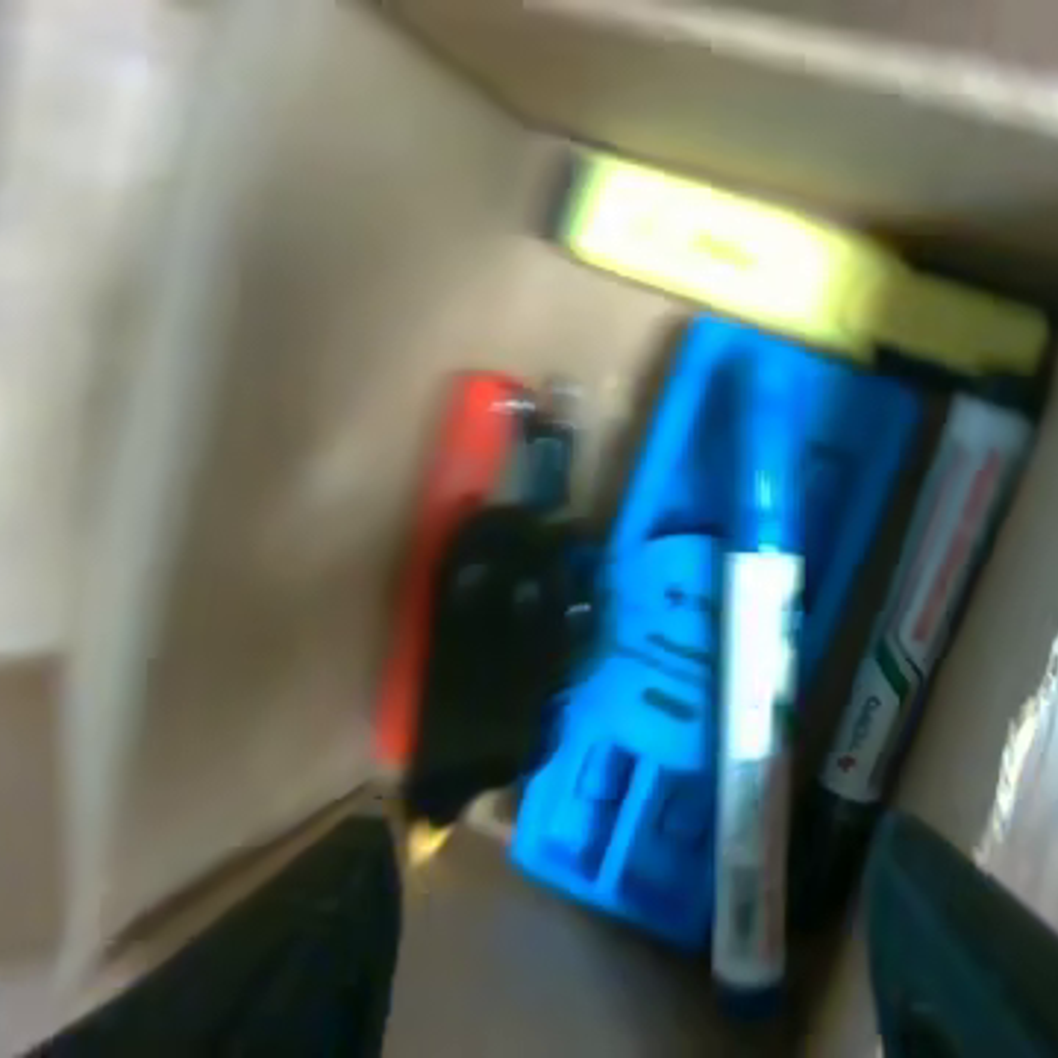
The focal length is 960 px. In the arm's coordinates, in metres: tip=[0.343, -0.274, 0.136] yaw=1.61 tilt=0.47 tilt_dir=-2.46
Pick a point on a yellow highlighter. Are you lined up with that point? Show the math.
Yellow highlighter: pixel (768, 251)
Where the gripper would land: (771, 652)
Offset right in the image ≈ -0.006 m
Offset up in the image ≈ 0.086 m
Image right, in the arm's axes = (cos(yaw), sin(yaw)) = (cos(1.61), sin(1.61)) = (-0.039, 0.999)
Image up, in the arm's axes = (-sin(yaw), cos(yaw)) = (-0.999, -0.039)
Move = offset right × image right + offset up × image up = -0.006 × (-0.039, 0.999) + 0.086 × (-0.999, -0.039) = (-0.086, -0.009) m
Target = tip + move = (0.343, -0.274) + (-0.086, -0.009) = (0.257, -0.283) m
Distance to move = √((-0.086)² + (-0.009)²) = 0.086 m
Lined up (within 0.02 m)? 0.086 ≥ 0.02, so no
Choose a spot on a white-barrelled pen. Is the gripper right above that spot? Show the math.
White-barrelled pen: pixel (756, 747)
Where the gripper would land: (771, 652)
Offset right in the image ≈ -0.002 m
Offset up in the image ≈ -0.021 m
Image right, in the arm's axes = (cos(yaw), sin(yaw)) = (cos(1.61), sin(1.61)) = (-0.039, 0.999)
Image up, in the arm's axes = (-sin(yaw), cos(yaw)) = (-0.999, -0.039)
Move = offset right × image right + offset up × image up = -0.002 × (-0.039, 0.999) + (-0.021) × (-0.999, -0.039) = (0.021, -0.001) m
Target = tip + move = (0.343, -0.274) + (0.021, -0.001) = (0.364, -0.275) m
Distance to move = √(0.021² + (-0.001)²) = 0.021 m
Lined up (within 0.02 m)? 0.021 ≥ 0.02, so no
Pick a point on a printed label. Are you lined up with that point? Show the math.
Printed label: pixel (927, 601)
Where the gripper would land: (771, 652)
Offset right in the image ≈ 0.031 m
Offset up in the image ≈ 0.011 m
Image right, in the arm's axes = (cos(yaw), sin(yaw)) = (cos(1.61), sin(1.61)) = (-0.039, 0.999)
Image up, in the arm's axes = (-sin(yaw), cos(yaw)) = (-0.999, -0.039)
Move = offset right × image right + offset up × image up = 0.031 × (-0.039, 0.999) + 0.011 × (-0.999, -0.039) = (-0.012, 0.031) m
Target = tip + move = (0.343, -0.274) + (-0.012, 0.031) = (0.331, -0.243) m
Distance to move = √((-0.012)² + 0.031²) = 0.033 m
Lined up (within 0.02 m)? 0.033 ≥ 0.02, so no
